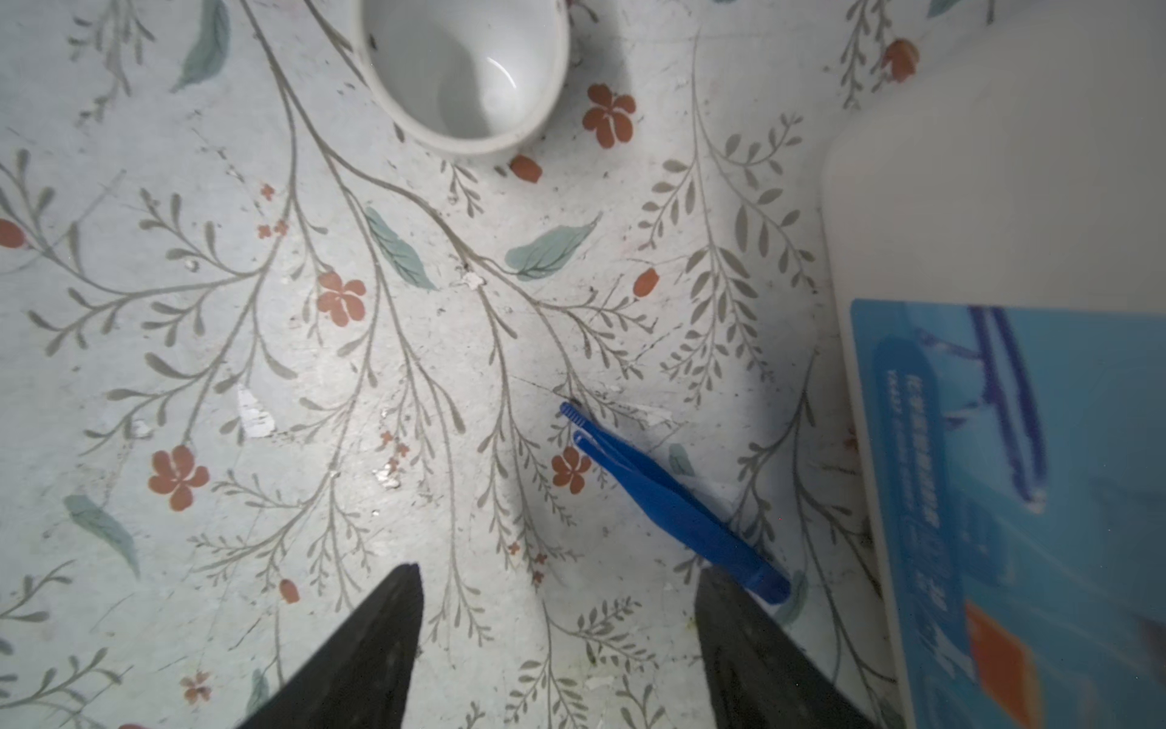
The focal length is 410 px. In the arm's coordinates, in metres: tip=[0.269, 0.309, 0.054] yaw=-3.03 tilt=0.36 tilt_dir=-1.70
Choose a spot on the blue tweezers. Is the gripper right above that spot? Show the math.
Blue tweezers: pixel (662, 497)
Spot straight below the gripper: (545, 498)
Error right in the image ~ 0.034 m
Error up in the image ~ 0.006 m
Image right, in the arm's axes = (cos(yaw), sin(yaw)) = (cos(-3.03), sin(-3.03)) = (-0.994, -0.111)
Image up, in the arm's axes = (-sin(yaw), cos(yaw)) = (0.111, -0.994)
Move = error right * image right + error up * image up = 0.034 * (-0.994, -0.111) + 0.006 * (0.111, -0.994) = (-0.033, -0.010) m
New position = tip + move = (0.269, 0.309) + (-0.033, -0.010) = (0.236, 0.299) m
Length of the move = sqrt((-0.033)**2 + (-0.010)**2) = 0.034 m
Lined up (within 0.02 m)? 0.034 >= 0.02, so no
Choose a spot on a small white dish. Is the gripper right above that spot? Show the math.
Small white dish: pixel (463, 64)
Spot straight below the gripper: (545, 498)
Error right in the image ~ -0.023 m
Error up in the image ~ 0.125 m
Image right, in the arm's axes = (cos(yaw), sin(yaw)) = (cos(-3.03), sin(-3.03)) = (-0.994, -0.111)
Image up, in the arm's axes = (-sin(yaw), cos(yaw)) = (0.111, -0.994)
Move = error right * image right + error up * image up = -0.023 * (-0.994, -0.111) + 0.125 * (0.111, -0.994) = (0.037, -0.122) m
New position = tip + move = (0.269, 0.309) + (0.037, -0.122) = (0.306, 0.187) m
Length of the move = sqrt(0.037**2 + (-0.122)**2) = 0.127 m
Lined up (within 0.02 m)? 0.127 >= 0.02, so no
